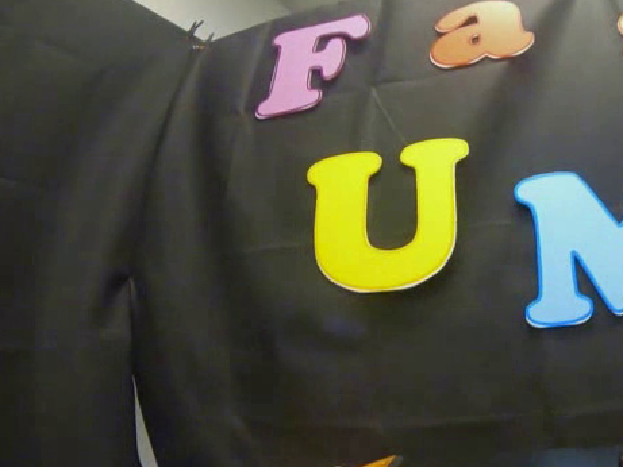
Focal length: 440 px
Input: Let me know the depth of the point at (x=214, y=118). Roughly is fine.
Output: About 108 cm
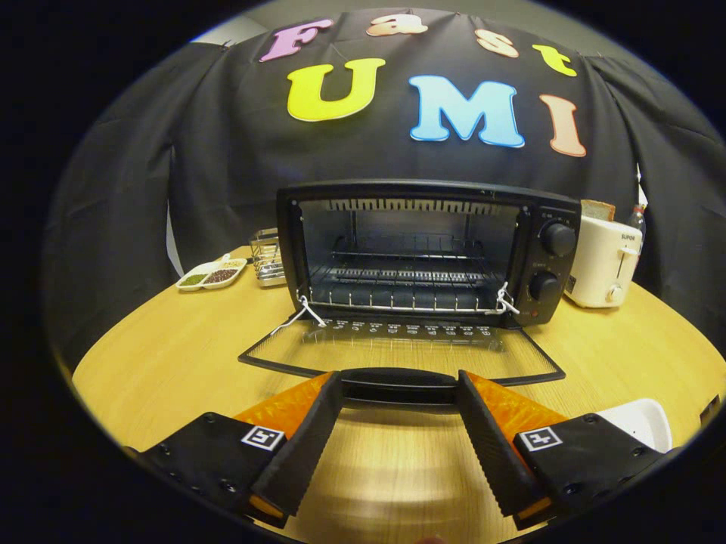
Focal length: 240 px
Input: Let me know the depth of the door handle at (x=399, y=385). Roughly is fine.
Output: About 13 cm
